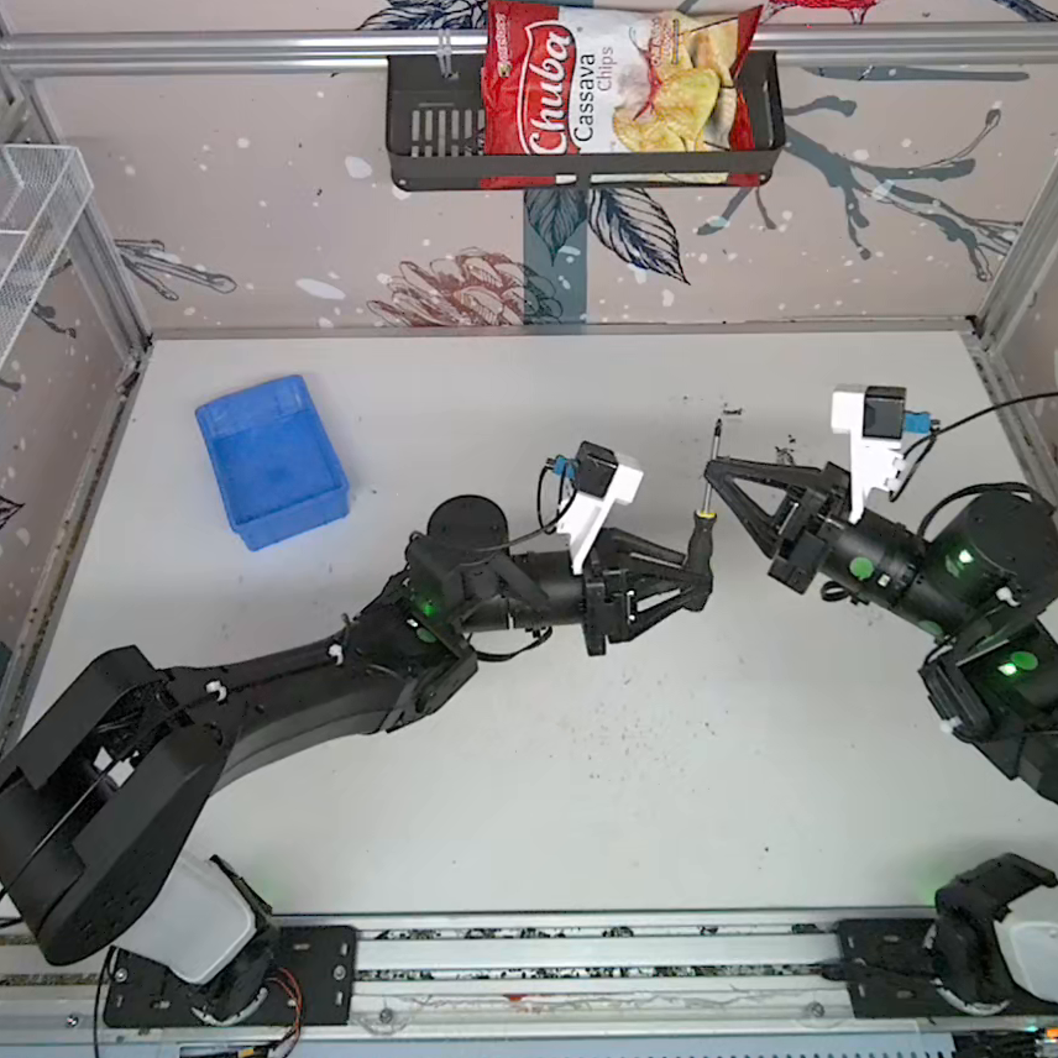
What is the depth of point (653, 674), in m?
0.920
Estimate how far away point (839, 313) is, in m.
1.271
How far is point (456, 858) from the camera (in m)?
0.808
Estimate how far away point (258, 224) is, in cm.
114.4
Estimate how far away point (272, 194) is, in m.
1.113
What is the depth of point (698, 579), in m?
0.692
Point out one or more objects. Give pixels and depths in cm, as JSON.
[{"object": "red cassava chips bag", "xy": [556, 78], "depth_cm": 88.7}]
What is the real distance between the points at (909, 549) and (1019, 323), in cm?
76.5
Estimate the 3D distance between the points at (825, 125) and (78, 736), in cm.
96.2
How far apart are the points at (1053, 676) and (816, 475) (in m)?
0.191
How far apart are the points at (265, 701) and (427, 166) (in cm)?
60.7
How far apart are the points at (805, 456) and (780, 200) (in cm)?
32.3
